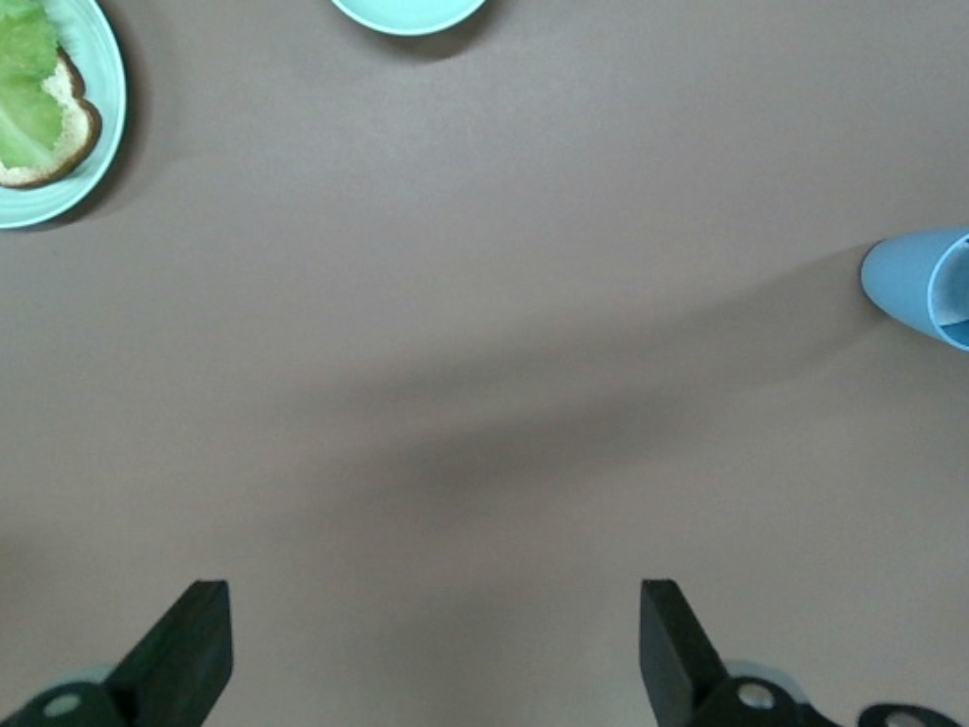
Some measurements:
> Determine the lateral and vertical displacement of the end effector required to align it with the blue cup near <919, 275> in the gripper's frame. Measure in m.
right 0.289 m, up 0.074 m
> Along the approach direction, how far must the gripper still advance to reach the blue cup near <919, 275> (m)?
0.283 m
